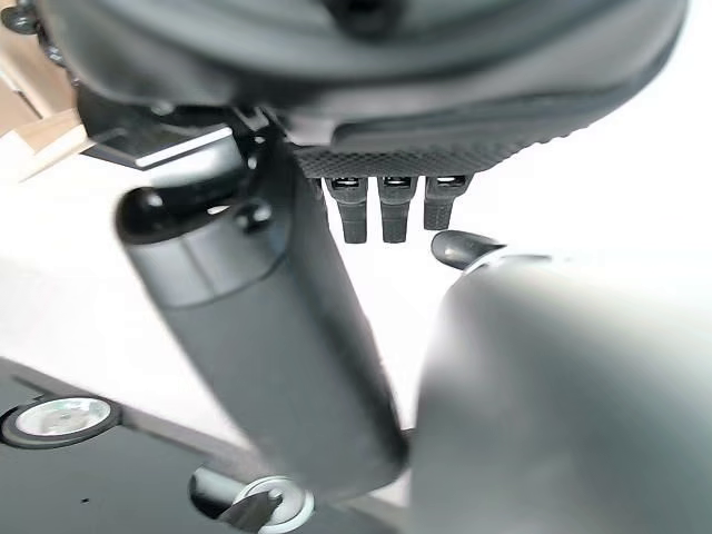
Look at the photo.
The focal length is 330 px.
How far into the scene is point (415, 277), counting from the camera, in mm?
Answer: It's roughly 582 millimetres from the lens.
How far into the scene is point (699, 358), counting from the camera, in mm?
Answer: It's roughly 77 millimetres from the lens.
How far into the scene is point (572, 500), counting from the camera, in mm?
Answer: It's roughly 84 millimetres from the lens.
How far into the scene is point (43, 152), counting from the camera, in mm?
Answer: It's roughly 282 millimetres from the lens.
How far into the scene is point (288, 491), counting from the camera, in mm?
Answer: It's roughly 614 millimetres from the lens.
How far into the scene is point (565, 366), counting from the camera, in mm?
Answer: It's roughly 85 millimetres from the lens.
